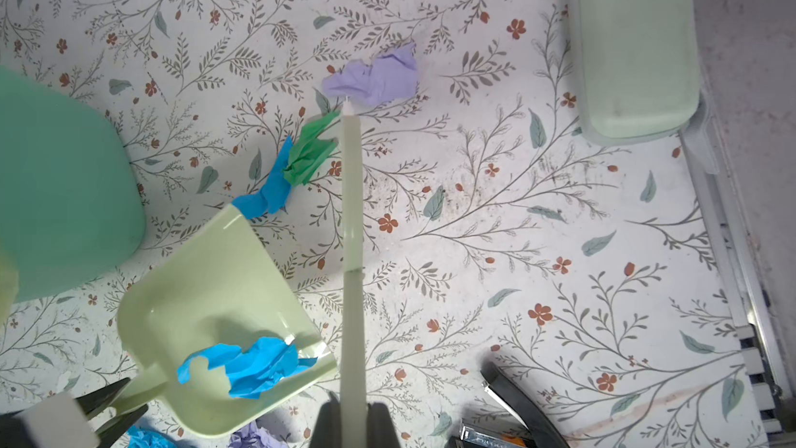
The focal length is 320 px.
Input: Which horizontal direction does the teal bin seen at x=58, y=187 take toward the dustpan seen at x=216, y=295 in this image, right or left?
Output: right
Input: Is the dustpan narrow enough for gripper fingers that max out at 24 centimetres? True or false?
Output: true
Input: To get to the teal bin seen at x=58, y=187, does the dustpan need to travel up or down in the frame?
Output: up
